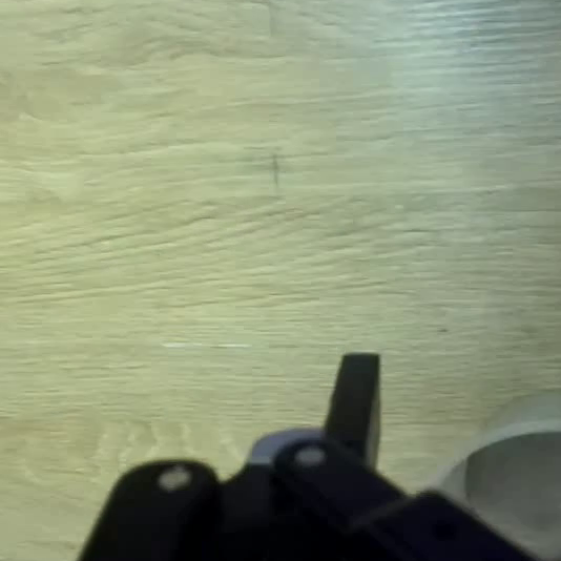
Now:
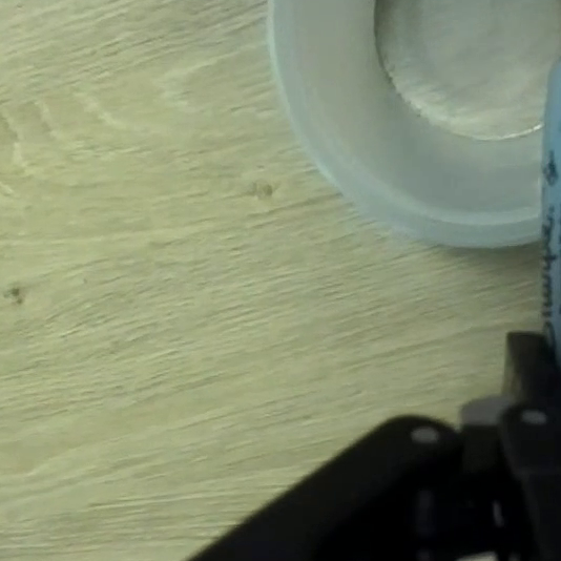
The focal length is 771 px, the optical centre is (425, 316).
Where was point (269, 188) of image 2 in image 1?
hidden
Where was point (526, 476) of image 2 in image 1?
on the gripper
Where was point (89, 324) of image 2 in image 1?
out of view
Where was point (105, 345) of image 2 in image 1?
out of view
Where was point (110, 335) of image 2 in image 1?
out of view
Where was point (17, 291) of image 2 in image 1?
hidden
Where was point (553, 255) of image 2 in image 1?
moved
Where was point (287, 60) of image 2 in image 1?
hidden
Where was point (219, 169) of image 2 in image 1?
hidden
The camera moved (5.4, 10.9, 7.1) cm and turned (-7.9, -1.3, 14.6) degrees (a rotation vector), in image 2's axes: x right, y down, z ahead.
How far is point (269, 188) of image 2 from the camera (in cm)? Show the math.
Match in image 1: hidden, so can't triangulate
Depth ≈ 30.0 cm
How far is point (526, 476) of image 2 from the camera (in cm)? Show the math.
Match in image 1: it moves with the camera, so can't triangulate
Depth ≈ 10.4 cm
